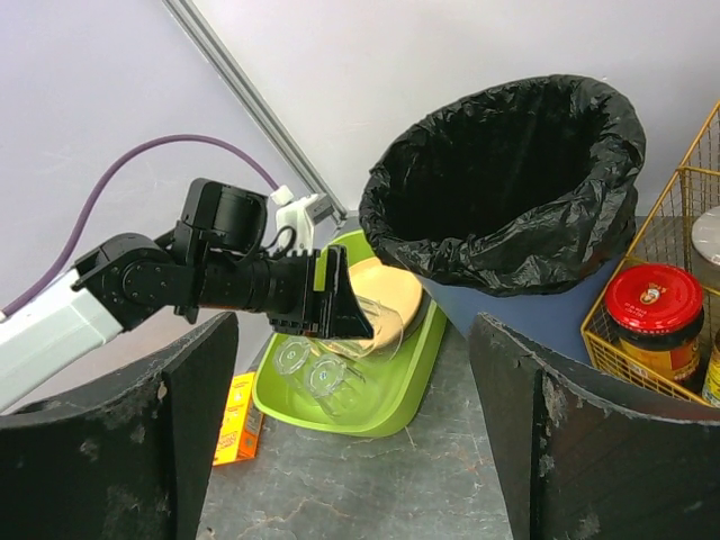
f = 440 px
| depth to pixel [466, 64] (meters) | 0.603 |
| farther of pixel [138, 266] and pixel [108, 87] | pixel [108, 87] |
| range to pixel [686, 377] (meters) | 0.380 |
